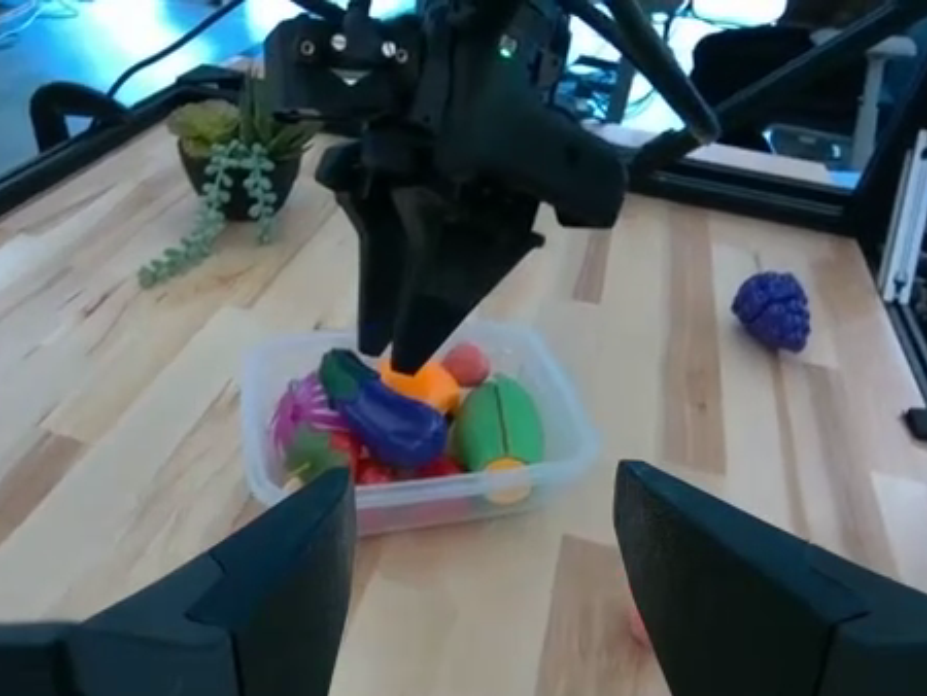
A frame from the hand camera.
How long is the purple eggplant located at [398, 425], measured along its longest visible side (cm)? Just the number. 7.4
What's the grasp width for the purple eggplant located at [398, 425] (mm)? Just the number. 29
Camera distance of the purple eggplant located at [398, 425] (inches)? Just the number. 12.7
